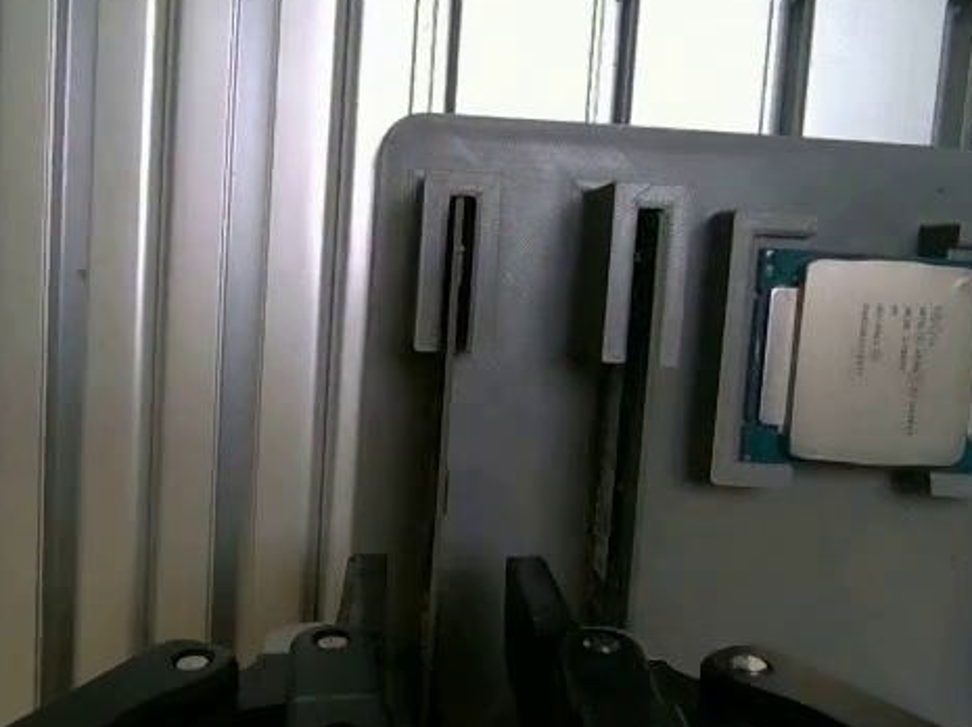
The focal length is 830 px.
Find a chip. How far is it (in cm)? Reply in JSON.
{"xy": [885, 360], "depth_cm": 16.7}
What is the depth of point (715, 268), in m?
0.176
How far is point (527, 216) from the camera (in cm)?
17.9
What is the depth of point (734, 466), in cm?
17.2
